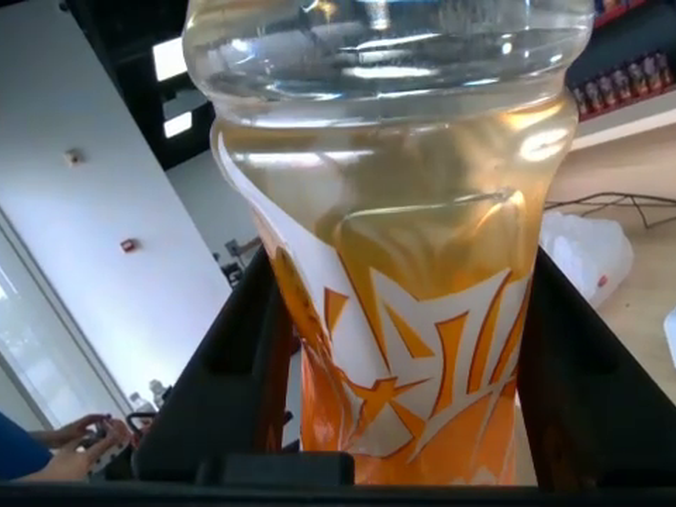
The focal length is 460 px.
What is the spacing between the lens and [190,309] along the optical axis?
9.395ft

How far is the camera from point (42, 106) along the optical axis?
8.557ft

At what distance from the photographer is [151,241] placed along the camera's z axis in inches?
109.65

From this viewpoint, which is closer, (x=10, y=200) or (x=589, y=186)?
(x=589, y=186)

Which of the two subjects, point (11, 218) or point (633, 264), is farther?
point (11, 218)

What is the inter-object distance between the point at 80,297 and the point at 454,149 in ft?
10.146

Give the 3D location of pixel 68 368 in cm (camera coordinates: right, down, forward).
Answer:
(-161.3, 69.2, 286.1)

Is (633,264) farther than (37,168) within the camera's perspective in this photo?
No

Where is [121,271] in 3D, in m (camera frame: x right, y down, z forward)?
(-1.250, 0.103, 2.759)

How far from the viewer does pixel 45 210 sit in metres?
2.658

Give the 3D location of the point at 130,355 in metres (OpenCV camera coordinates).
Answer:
(-1.268, 0.629, 2.909)

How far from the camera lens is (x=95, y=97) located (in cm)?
268.6

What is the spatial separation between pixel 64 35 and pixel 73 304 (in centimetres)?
155.2

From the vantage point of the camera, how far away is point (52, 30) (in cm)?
270.7

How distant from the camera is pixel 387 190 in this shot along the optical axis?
0.073m

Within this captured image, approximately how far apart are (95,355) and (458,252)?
3236 millimetres

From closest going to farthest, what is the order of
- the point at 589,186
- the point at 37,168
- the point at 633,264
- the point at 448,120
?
1. the point at 448,120
2. the point at 633,264
3. the point at 589,186
4. the point at 37,168

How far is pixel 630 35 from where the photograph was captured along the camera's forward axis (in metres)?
2.095

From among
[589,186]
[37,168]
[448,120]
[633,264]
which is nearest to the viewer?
[448,120]

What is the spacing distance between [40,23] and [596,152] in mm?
3058

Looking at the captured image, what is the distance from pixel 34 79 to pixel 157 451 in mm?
3169

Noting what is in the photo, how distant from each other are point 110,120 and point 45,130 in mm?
330

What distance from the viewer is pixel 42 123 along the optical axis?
261.2 cm
